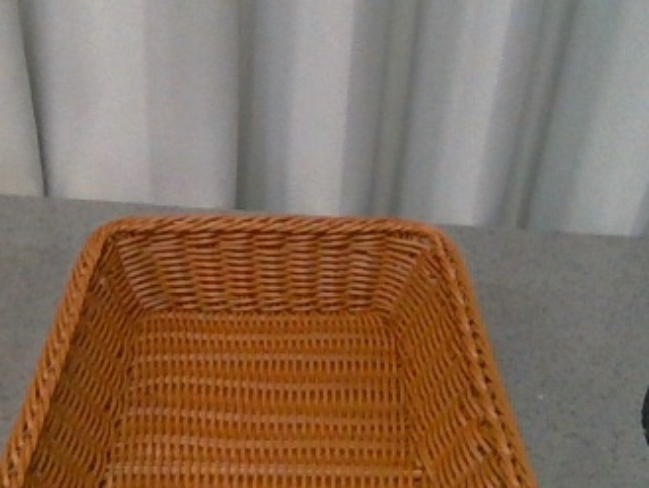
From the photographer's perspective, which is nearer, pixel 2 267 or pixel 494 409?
pixel 494 409

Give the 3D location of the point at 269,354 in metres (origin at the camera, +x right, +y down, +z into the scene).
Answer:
(-0.037, 0.071, 0.512)

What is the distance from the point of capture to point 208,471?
428mm

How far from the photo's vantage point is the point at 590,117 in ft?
2.207

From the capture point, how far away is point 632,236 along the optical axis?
0.709 metres

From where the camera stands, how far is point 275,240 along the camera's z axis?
53.6cm

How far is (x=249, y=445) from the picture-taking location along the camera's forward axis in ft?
1.462

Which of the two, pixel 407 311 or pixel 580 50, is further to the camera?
pixel 580 50

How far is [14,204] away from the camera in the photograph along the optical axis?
673 millimetres

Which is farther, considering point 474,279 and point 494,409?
point 474,279

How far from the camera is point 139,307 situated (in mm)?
531

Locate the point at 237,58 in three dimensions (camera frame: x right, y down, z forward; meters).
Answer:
(-0.070, -0.150, 0.624)

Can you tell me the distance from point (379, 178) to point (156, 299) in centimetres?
25.1

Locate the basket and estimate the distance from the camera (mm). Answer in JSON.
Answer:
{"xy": [259, 242], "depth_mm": 535}

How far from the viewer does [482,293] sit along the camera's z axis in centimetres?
61.5

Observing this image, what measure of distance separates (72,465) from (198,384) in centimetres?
11.0

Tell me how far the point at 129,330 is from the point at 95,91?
0.770 ft

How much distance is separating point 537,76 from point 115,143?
35.6cm
